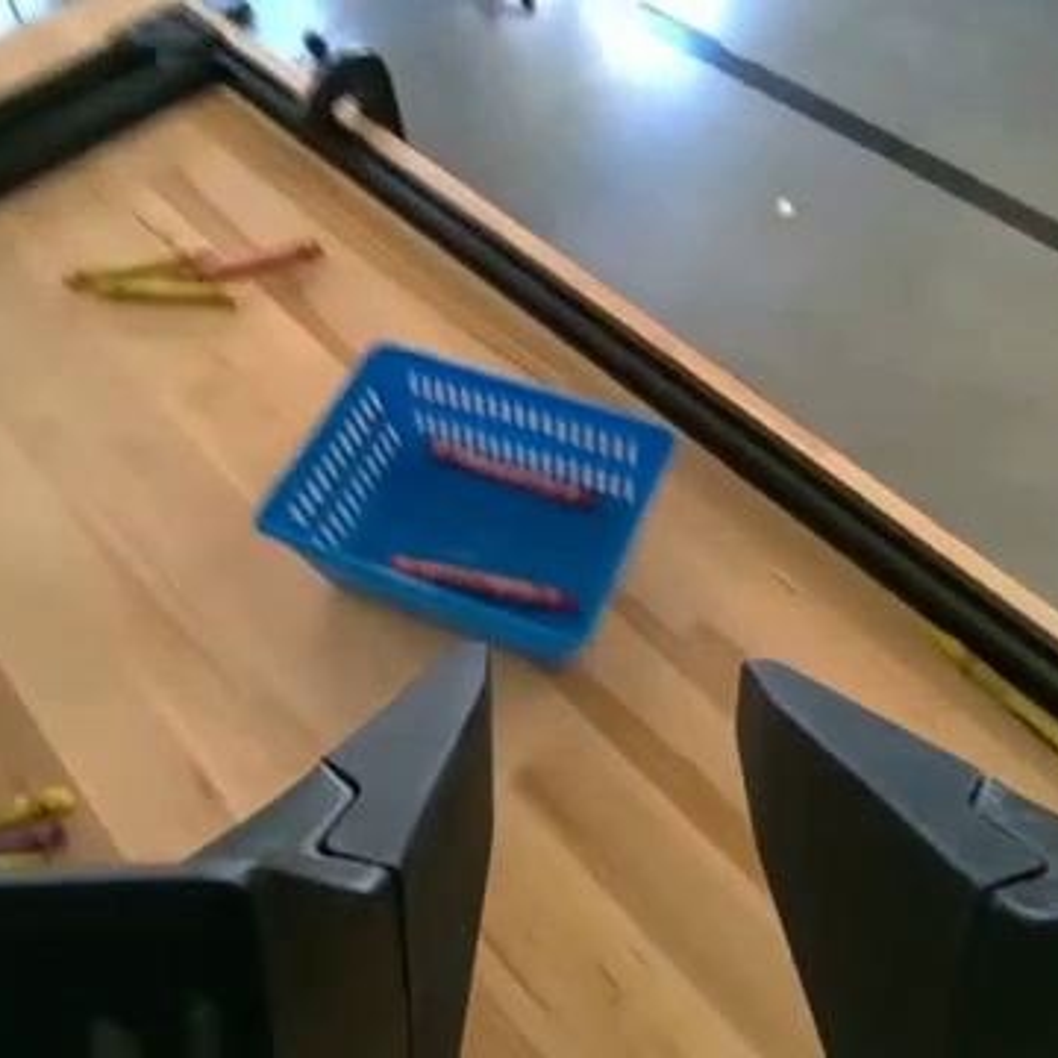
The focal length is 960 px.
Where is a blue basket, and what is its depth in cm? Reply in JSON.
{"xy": [365, 504], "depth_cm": 46.4}
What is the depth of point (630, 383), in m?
0.501
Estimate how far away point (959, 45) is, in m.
2.099
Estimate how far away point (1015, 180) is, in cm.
185.1
